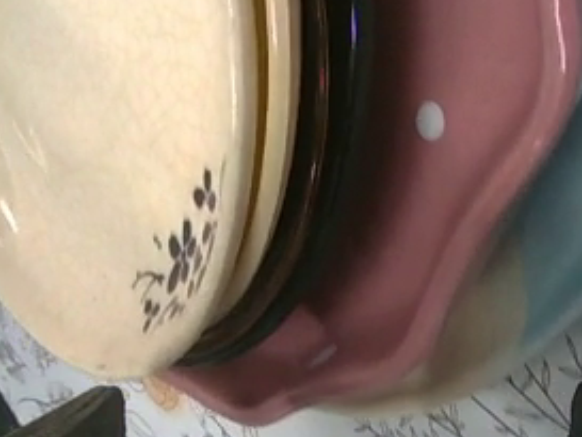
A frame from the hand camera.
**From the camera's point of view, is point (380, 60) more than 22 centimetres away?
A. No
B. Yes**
A.

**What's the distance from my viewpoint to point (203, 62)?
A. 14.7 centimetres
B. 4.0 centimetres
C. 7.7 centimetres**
A.

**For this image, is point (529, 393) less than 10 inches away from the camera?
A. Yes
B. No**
A.

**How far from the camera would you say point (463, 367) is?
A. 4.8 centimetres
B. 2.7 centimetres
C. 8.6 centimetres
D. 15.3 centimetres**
D.

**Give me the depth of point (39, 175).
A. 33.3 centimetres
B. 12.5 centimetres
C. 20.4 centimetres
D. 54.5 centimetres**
C.

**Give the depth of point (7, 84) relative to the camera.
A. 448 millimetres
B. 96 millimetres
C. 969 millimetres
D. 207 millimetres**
D.

